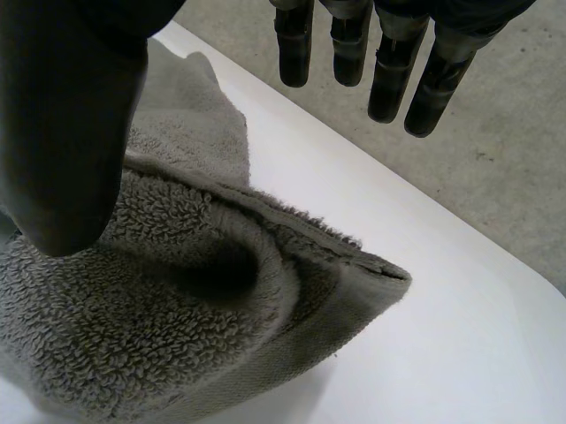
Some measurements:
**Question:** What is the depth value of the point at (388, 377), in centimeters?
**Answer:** 21.9 cm

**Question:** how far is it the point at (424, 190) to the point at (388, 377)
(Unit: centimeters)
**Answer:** 48.1 cm

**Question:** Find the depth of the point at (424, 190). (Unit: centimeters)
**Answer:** 63.6 cm

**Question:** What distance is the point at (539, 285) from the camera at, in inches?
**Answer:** 21.0 in

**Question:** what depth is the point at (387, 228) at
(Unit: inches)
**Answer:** 18.0 in

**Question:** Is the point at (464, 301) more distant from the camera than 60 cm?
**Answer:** no

